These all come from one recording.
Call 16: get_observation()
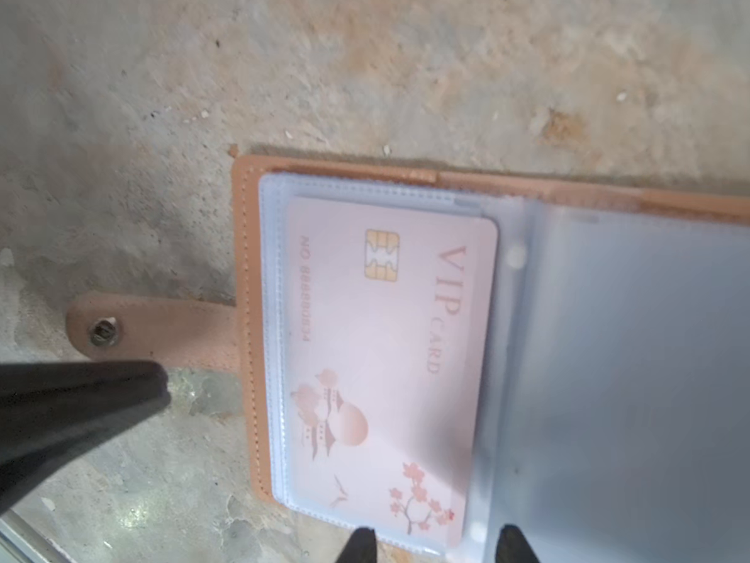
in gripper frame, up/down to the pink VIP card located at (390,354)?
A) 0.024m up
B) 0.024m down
A
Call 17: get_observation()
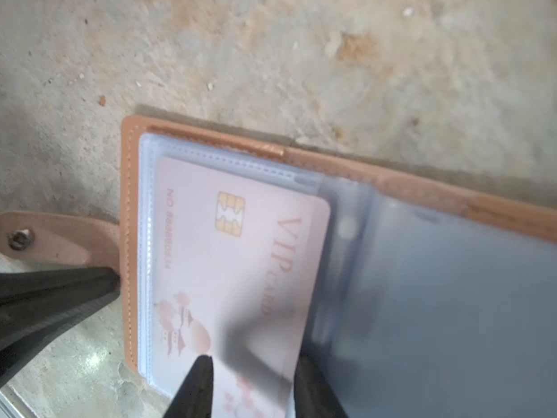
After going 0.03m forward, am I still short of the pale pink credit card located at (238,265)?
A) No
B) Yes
A
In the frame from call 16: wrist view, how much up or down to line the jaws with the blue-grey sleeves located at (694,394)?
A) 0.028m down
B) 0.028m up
B
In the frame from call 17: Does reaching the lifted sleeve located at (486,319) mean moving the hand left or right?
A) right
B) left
A
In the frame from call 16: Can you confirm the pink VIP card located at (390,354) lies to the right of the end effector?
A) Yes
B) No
B
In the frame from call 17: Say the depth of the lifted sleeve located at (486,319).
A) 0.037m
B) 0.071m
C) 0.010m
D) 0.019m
B
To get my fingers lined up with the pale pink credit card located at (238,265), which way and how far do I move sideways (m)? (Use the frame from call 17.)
0.005m left
